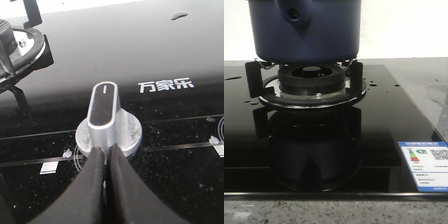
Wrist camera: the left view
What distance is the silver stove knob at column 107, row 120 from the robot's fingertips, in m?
Approximately 0.022 m
